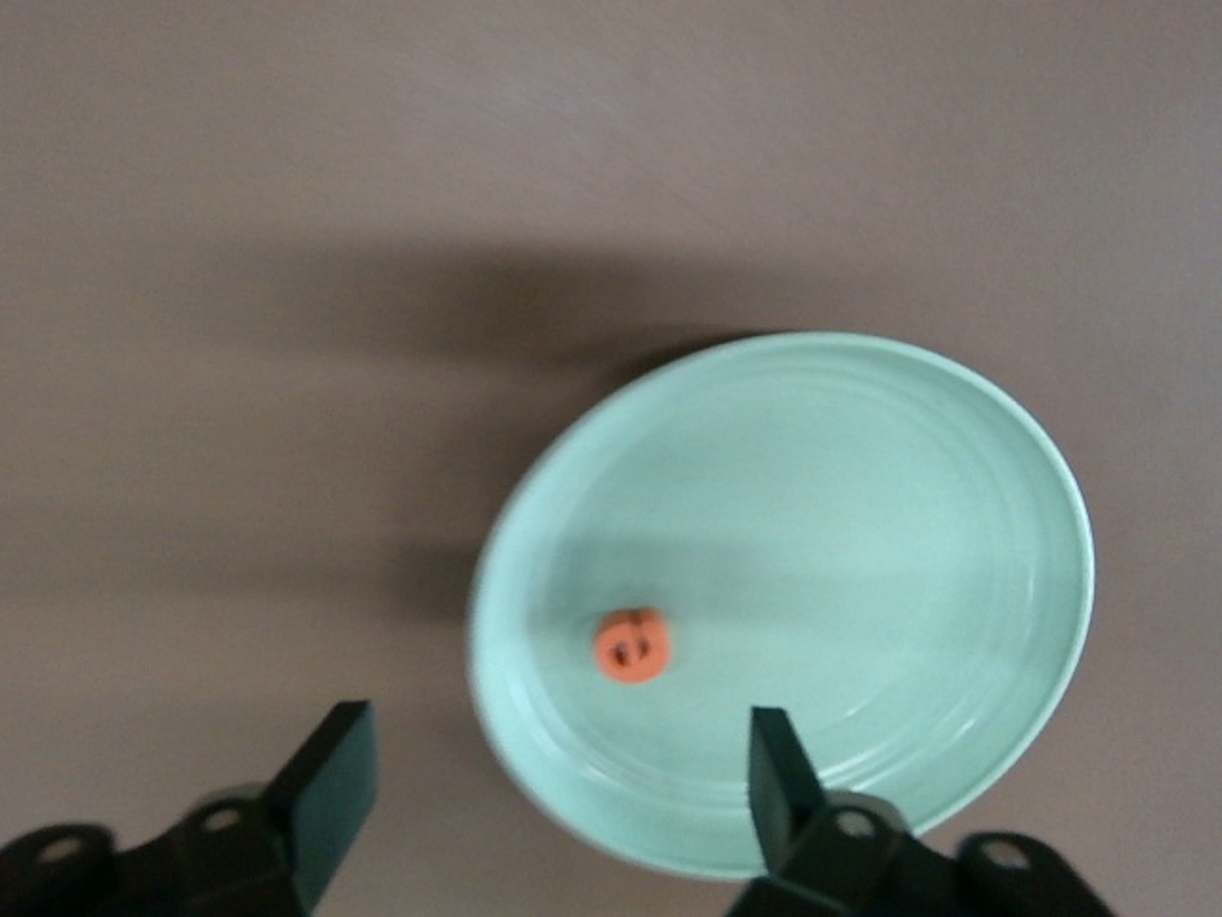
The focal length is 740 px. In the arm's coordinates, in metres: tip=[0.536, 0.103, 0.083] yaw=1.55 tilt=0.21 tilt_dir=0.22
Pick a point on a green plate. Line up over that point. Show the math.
Green plate: pixel (854, 530)
Spot straight below the gripper: (567, 567)
Error right in the image ≈ 0.095 m
Error up in the image ≈ 0.009 m
Image right, in the arm's axes = (cos(yaw), sin(yaw)) = (cos(1.55), sin(1.55)) = (0.021, 1.000)
Image up, in the arm's axes = (-sin(yaw), cos(yaw)) = (-1.000, 0.021)
Move = error right · image right + error up · image up = 0.095 · (0.021, 1.000) + 0.009 · (-1.000, 0.021) = (-0.007, 0.095) m
New position = tip + move = (0.536, 0.103) + (-0.007, 0.095) = (0.529, 0.198) m
Length of the move = √((-0.007)² + 0.095²) = 0.095 m
Lined up to begin with (within 0.02 m)? 0.095 ≥ 0.02, so no
